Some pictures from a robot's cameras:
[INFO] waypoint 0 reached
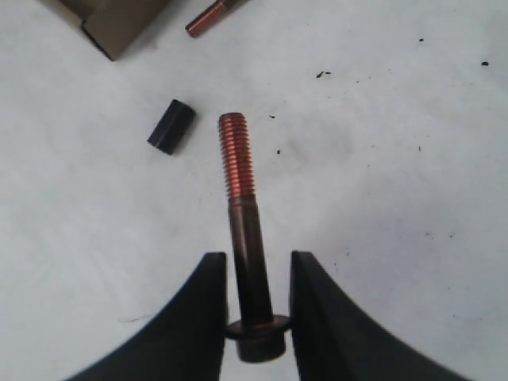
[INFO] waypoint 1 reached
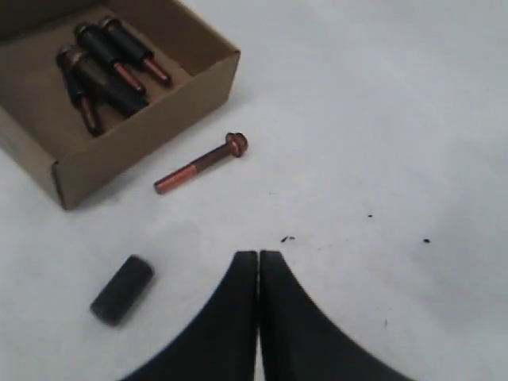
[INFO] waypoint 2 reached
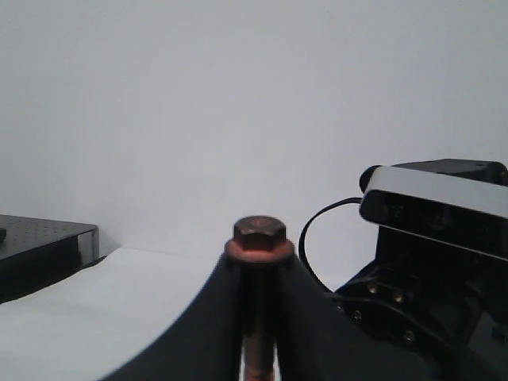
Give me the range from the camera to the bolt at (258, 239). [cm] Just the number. 11
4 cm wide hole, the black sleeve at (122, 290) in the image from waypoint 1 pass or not yes
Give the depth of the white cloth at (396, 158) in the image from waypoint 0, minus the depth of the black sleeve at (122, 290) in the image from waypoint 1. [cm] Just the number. 4
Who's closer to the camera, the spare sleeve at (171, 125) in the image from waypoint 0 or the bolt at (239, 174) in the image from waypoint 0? bolt
